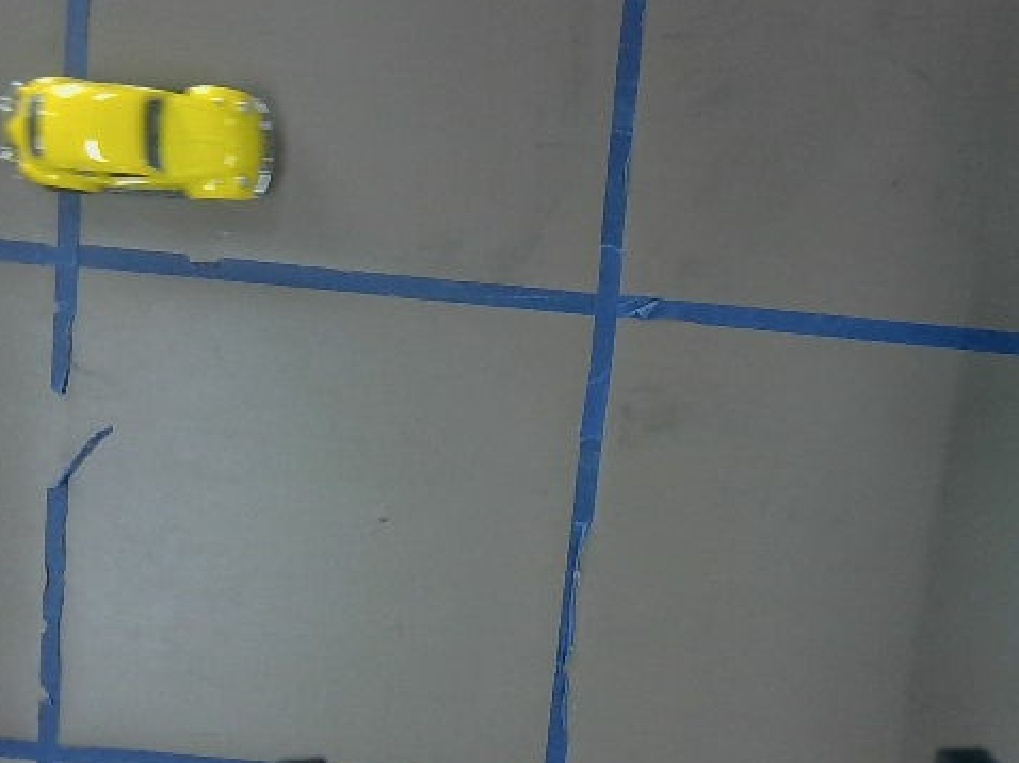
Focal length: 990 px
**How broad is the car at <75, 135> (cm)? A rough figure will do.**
~4 centimeters.

